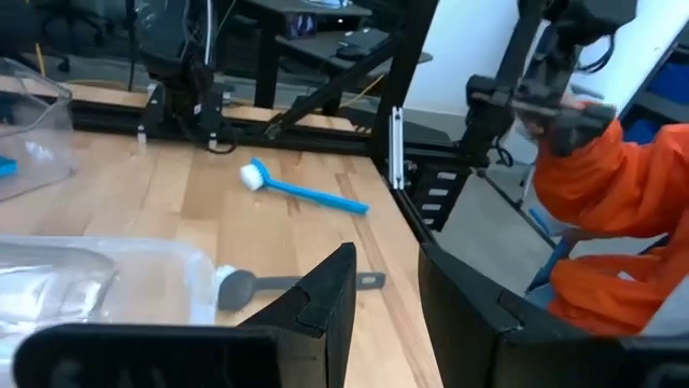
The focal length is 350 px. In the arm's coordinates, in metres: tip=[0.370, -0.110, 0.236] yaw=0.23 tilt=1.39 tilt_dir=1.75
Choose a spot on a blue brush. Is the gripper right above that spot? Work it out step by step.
Blue brush: at (256, 179)
Going straight down, the gripper lands: below the picture
Offset right in the picture ~ -0.102 m
Offset up in the picture ~ 0.385 m
Picture right, in the arm's axes = (cos(yaw), sin(yaw)) = (cos(0.23), sin(0.23)) = (0.974, 0.228)
Picture up, in the arm's axes = (-sin(yaw), cos(yaw)) = (-0.228, 0.974)
Move = offset right * picture right + offset up * picture up = -0.102 * (0.974, 0.228) + 0.385 * (-0.228, 0.974) = (-0.187, 0.352) m
Goal = tip + move = (0.370, -0.110) + (-0.187, 0.352) = (0.183, 0.242) m
Distance to move = sqrt((-0.187)**2 + 0.352**2) = 0.399 m
Lined up (within 0.02 m)? 0.399 >= 0.02, so no
